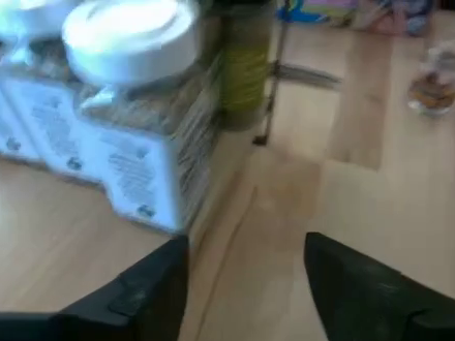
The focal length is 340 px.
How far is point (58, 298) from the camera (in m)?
0.15
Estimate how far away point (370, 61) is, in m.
0.37
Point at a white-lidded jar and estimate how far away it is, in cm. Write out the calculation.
Location: (131, 37)
Edge pixels: (65, 43), (200, 43)
Size in pixels = 200 - 65 = 135 px
Physical size ~ 5.0 cm
Depth = focal length * physical size / size in pixels = 340 * 5.0 / 135 = 12.6 cm
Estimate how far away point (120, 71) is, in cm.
12.1
